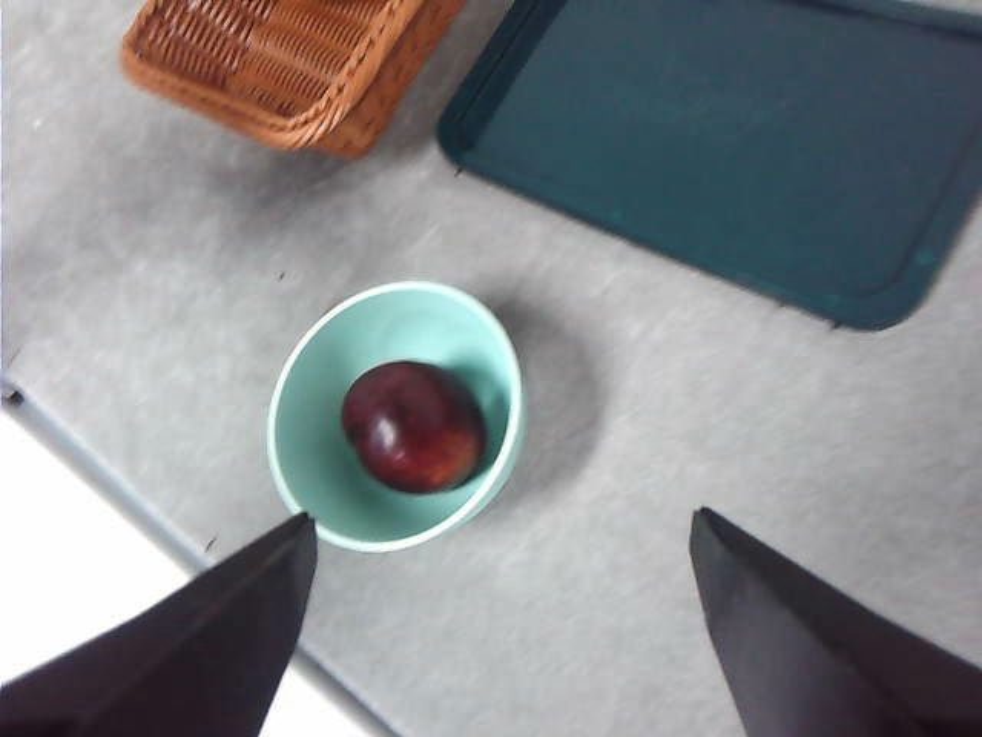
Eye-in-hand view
Which one is deeper in the image, the plum or the dark tray?
[a] the plum
[b] the dark tray
b
the plum how wide
[a] 0.37 metres
[b] 0.10 metres
[c] 0.20 metres
[d] 0.06 metres
d
